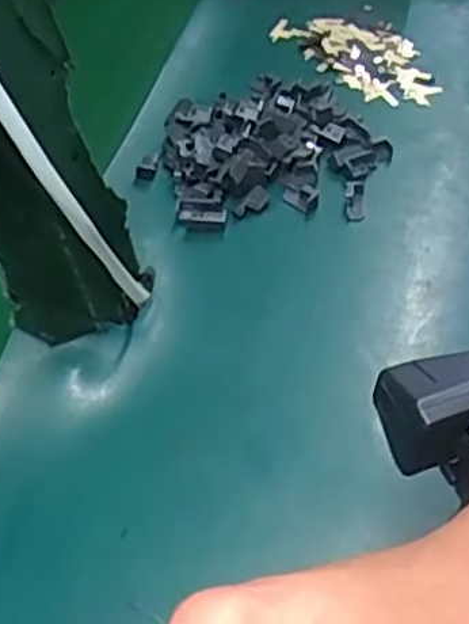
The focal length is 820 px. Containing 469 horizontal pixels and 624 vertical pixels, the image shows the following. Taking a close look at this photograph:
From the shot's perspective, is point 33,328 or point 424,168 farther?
point 424,168

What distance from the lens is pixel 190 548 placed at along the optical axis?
339 mm

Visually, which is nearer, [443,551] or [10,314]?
[443,551]

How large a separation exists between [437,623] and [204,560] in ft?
0.510

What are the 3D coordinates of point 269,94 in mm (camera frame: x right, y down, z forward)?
(22, -138, 523)

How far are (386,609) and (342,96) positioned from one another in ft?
1.267

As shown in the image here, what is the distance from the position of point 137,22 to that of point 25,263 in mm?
332

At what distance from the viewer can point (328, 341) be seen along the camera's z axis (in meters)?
0.405

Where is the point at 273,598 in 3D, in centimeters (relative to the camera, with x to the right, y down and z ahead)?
(0.9, 6.9, 19.7)

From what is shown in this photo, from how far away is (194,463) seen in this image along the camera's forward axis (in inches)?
14.41

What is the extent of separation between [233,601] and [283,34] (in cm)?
47.0

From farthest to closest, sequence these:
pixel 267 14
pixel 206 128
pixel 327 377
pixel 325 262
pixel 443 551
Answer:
pixel 267 14 > pixel 206 128 > pixel 325 262 > pixel 327 377 > pixel 443 551

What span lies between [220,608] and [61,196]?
19.7 centimetres

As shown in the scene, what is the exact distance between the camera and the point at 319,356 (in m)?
0.398

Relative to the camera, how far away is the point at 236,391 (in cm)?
38.7

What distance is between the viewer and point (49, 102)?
13.10 inches

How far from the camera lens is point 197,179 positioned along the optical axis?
18.60 inches

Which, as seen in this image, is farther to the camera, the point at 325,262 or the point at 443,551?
the point at 325,262

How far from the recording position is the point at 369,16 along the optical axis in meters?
0.587

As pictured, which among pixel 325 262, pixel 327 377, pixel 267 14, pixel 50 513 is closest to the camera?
pixel 50 513

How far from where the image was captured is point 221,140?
0.481 m

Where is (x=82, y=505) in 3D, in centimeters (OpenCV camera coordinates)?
(-6.5, 8.3, 35.6)

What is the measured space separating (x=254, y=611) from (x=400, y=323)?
0.780 feet
